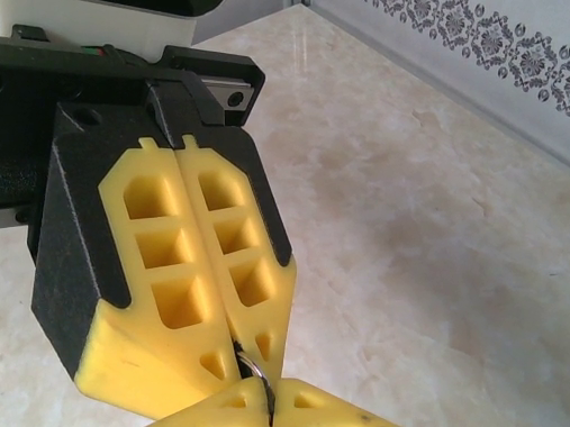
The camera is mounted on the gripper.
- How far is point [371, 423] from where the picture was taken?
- 7.1 centimetres
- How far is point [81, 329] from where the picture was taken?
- 8.9 centimetres
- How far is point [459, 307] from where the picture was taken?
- 41.6 centimetres
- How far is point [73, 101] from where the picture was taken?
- 10.5 centimetres
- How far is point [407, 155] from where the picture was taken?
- 54.9 centimetres
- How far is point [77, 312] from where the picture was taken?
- 9.0 centimetres
